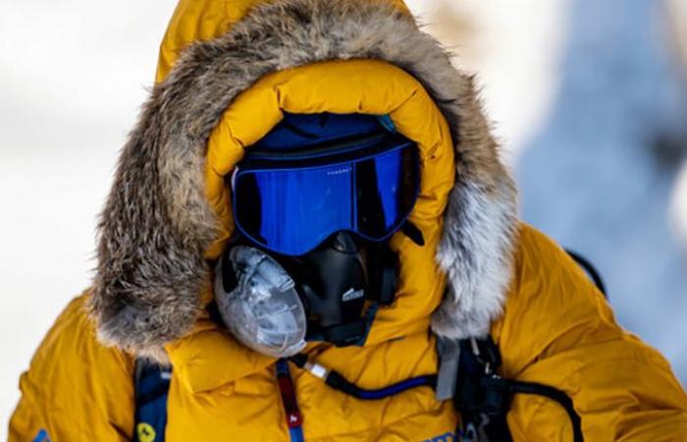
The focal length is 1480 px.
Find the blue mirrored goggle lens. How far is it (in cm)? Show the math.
Pixel: (326, 200)
Opposite edges: (236, 216), (418, 185)
Size in pixels = sqrt((418 - 236)^2 + (216 - 185)^2) = 185 px
Actual size ≈ 16.5 cm
Depth = focal length * actual size / size in pixels = 1480 * 16.5 / 185 = 132.0 cm
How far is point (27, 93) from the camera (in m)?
1.708
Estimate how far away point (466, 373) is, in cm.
136.6
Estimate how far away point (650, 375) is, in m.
1.316
